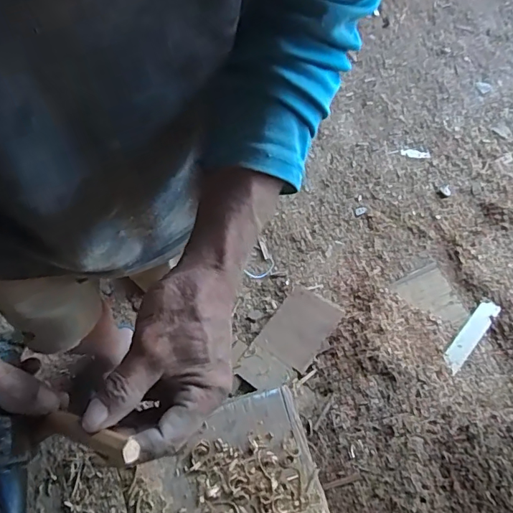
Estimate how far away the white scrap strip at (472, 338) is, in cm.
114.6
